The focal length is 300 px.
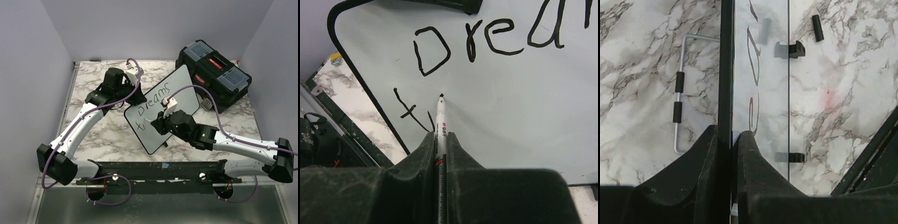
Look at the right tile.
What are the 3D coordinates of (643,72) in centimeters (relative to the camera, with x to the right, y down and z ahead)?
(-12.9, -4.9, 36.7)

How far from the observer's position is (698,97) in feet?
1.277

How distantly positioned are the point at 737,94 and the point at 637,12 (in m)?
0.293

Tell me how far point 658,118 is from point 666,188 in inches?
11.99

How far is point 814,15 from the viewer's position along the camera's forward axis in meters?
0.469

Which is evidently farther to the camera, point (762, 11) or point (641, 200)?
point (762, 11)

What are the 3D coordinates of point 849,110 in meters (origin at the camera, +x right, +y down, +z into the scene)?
(0.155, -0.003, 0.478)

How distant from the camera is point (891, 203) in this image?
3.5cm

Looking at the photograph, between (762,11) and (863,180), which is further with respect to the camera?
(863,180)

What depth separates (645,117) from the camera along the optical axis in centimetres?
36.3

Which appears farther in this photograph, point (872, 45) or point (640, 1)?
point (872, 45)

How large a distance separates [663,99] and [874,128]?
33.3 centimetres

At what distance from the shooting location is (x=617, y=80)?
35.4 centimetres

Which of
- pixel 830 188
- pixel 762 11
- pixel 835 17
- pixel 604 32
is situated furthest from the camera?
pixel 835 17

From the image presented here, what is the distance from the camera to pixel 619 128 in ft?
1.153

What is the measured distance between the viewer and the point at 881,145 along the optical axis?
1.626 ft

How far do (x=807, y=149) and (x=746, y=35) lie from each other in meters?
0.314

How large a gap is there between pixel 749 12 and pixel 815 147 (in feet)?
1.052

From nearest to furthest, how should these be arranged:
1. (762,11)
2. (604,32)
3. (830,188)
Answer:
(762,11)
(604,32)
(830,188)

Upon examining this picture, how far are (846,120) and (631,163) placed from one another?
1.039ft

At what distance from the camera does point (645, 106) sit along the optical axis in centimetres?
36.4

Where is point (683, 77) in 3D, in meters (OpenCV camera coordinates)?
(-0.083, -0.044, 0.380)

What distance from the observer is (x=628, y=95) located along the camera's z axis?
35.8cm
